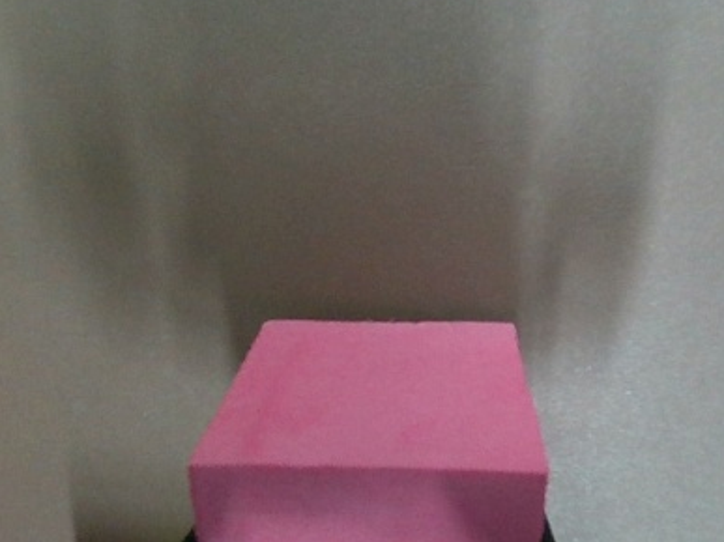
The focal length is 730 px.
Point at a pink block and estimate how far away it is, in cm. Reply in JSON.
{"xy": [369, 466], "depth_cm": 11.4}
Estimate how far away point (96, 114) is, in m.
0.170
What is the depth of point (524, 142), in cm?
16.4
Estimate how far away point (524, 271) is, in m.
0.172
